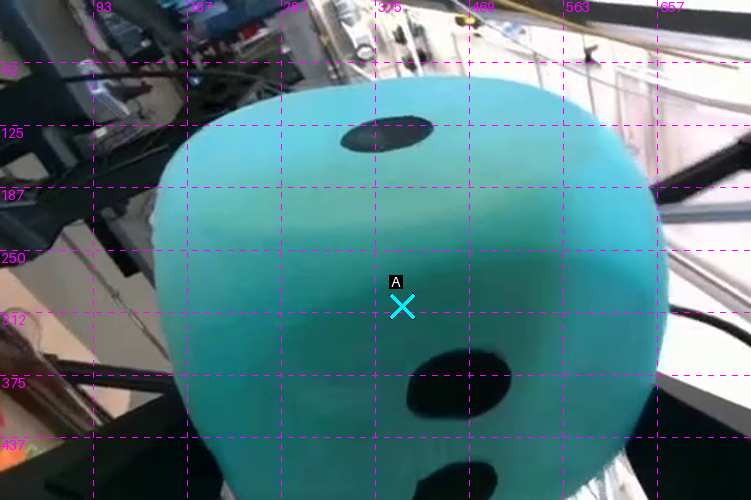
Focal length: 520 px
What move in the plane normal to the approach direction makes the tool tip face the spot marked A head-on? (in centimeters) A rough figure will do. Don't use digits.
One centimetre to the left, then three centimetres up.
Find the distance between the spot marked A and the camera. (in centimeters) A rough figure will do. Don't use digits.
Six centimetres.
